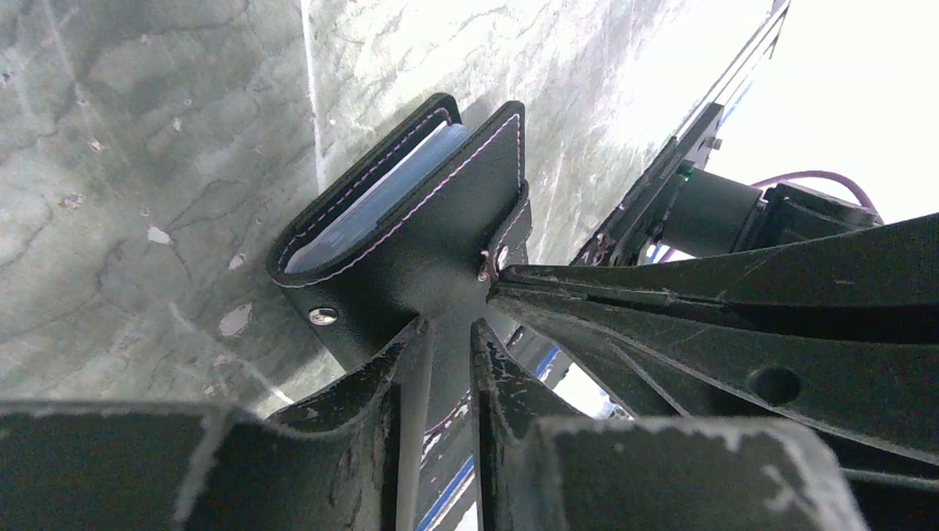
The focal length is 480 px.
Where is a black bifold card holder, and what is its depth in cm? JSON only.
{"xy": [389, 254], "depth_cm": 11.4}
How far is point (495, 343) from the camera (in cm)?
11.8
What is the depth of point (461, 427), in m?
0.25
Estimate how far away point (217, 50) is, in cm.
8.4
